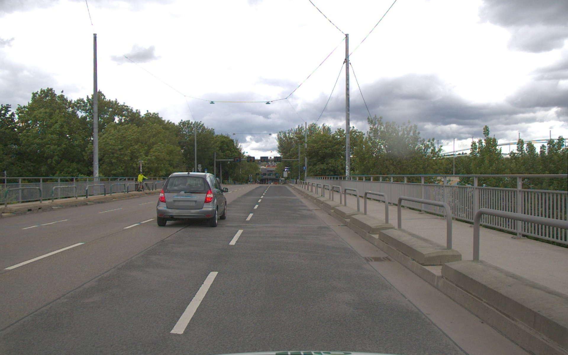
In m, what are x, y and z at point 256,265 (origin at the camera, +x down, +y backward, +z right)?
(1.47, -8.11, -0.54)

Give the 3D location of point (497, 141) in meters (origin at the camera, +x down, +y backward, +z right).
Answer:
(-2.69, -40.40, 17.63)

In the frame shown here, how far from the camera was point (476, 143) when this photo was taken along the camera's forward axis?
134 feet

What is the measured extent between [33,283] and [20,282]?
9.0 inches

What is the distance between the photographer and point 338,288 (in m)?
6.51

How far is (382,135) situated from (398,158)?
6.53 ft

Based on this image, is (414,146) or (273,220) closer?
(273,220)

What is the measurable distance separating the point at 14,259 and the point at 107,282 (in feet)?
9.32

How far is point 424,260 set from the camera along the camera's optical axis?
7.54 m

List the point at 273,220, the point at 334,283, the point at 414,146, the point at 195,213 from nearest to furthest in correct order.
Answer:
the point at 334,283 → the point at 195,213 → the point at 273,220 → the point at 414,146

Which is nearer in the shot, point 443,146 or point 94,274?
point 94,274

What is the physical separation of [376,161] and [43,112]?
5085 cm

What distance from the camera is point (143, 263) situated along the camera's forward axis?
317 inches

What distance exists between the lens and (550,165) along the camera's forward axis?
36893 millimetres

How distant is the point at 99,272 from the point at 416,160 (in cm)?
3552

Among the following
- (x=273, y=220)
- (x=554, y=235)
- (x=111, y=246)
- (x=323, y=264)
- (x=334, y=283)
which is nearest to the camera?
(x=334, y=283)

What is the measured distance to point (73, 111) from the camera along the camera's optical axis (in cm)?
7074

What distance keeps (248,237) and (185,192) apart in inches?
96.7

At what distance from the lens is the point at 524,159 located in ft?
119

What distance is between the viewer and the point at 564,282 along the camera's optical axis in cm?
602

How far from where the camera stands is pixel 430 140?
38793 millimetres

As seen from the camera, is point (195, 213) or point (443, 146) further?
point (443, 146)

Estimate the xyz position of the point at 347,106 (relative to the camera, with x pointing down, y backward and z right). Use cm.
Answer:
(-511, -3781, 467)
